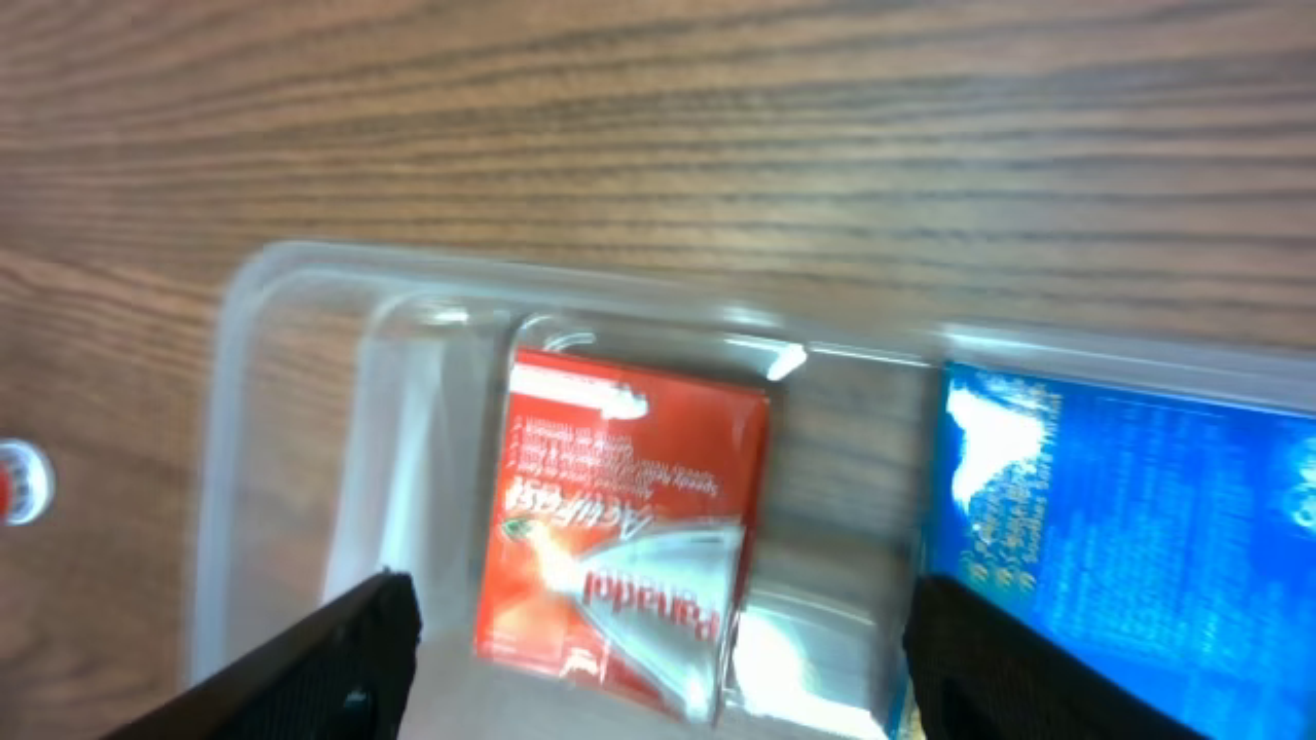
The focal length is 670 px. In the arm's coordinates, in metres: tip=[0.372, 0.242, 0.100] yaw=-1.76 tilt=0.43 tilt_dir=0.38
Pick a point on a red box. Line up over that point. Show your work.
Red box: at (632, 442)
Spot straight below the gripper: (724, 486)
Gap right in the picture: about -0.024 m
Gap up in the picture: about 0.010 m
Picture right, in the arm's axes = (cos(yaw), sin(yaw)) = (cos(-1.76), sin(-1.76)) = (-0.188, -0.982)
Picture up, in the arm's axes = (-sin(yaw), cos(yaw)) = (0.982, -0.188)
Move = gap right * picture right + gap up * picture up = -0.024 * (-0.188, -0.982) + 0.010 * (0.982, -0.188) = (0.014, 0.022) m
Target = tip + move = (0.372, 0.242) + (0.014, 0.022) = (0.386, 0.264) m
Length of the move = sqrt(0.014^2 + 0.022^2) = 0.026 m
Already lined up (within 0.02 m)? 0.026 >= 0.02, so no
